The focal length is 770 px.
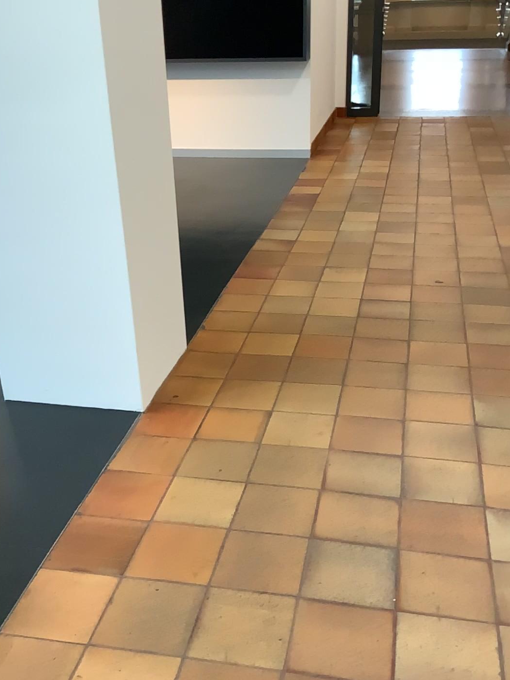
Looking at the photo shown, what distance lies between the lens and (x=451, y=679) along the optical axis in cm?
178

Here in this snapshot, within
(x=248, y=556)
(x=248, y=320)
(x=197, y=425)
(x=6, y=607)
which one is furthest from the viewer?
(x=248, y=320)

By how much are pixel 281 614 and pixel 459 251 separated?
315 cm

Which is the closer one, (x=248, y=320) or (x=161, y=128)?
(x=161, y=128)

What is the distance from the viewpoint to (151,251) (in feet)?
9.75

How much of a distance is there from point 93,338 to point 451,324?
1.73 metres

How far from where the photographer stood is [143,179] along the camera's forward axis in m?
2.86

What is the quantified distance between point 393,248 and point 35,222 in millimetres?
2568

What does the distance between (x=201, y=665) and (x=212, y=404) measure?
1305 millimetres

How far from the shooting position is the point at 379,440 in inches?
108

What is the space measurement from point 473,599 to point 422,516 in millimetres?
366

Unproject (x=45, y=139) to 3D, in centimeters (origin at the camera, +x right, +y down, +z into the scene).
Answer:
(-71, -68, 262)

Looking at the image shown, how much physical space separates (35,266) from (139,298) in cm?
40

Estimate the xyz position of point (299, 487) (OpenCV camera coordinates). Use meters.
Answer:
(0.14, 0.48, 2.49)

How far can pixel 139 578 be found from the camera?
2124mm

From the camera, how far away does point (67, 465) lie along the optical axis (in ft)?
8.68

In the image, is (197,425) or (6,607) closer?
(6,607)

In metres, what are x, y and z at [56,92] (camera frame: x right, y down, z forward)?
(-0.65, -0.81, 2.54)

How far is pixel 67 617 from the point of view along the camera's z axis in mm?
1988

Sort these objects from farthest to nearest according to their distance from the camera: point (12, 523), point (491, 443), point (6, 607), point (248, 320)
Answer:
point (248, 320), point (491, 443), point (12, 523), point (6, 607)

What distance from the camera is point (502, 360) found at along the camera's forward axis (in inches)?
130

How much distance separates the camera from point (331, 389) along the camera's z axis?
3106mm

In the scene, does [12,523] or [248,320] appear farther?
[248,320]
